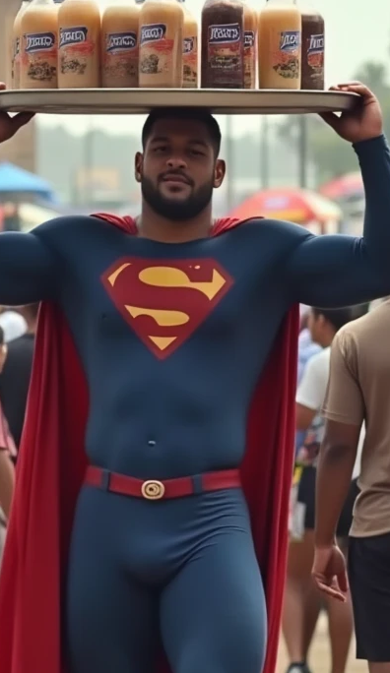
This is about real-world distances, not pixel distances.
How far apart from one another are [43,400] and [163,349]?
42 centimetres

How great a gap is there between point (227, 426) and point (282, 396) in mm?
291

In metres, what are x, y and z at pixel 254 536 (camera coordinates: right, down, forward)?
(0.15, 0.50, 6.07)

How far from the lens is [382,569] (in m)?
7.35

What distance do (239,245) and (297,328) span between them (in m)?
0.29

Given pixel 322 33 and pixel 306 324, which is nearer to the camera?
pixel 322 33

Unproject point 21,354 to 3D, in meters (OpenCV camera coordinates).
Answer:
(-0.83, 0.09, 11.51)

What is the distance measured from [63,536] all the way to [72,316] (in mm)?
556

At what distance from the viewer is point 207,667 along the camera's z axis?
559 centimetres

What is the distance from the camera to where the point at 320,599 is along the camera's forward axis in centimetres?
1208

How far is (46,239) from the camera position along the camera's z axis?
19.9ft

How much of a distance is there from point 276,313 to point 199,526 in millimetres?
590

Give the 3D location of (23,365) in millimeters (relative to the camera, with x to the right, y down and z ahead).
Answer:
(-818, 138, 11472)

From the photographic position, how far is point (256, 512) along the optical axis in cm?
607

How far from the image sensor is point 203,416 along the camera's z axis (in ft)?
19.1

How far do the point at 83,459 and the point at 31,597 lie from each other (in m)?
0.41

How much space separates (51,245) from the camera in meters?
6.04

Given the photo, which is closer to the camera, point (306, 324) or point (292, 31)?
point (292, 31)

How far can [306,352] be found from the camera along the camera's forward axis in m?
11.8

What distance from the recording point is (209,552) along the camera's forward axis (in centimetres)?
575
